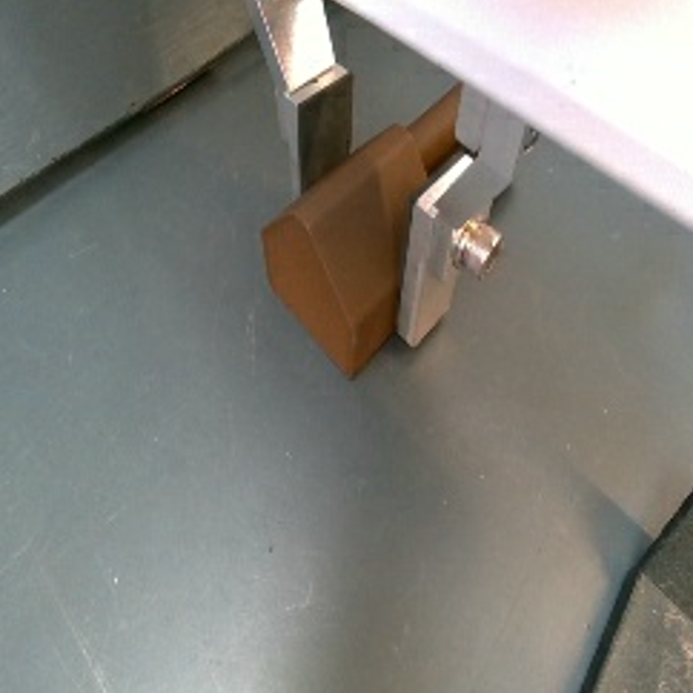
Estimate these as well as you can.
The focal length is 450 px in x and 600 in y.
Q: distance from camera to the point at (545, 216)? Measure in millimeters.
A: 170 mm
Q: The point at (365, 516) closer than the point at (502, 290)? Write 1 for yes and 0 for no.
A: 1
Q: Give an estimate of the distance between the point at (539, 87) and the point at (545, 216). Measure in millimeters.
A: 112 mm
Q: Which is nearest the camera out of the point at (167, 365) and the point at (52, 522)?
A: the point at (52, 522)
